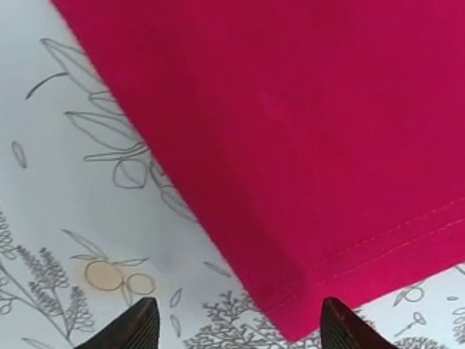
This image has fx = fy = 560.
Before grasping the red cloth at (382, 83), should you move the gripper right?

Yes

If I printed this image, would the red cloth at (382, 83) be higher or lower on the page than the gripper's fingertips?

Higher

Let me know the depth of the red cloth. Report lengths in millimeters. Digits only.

130

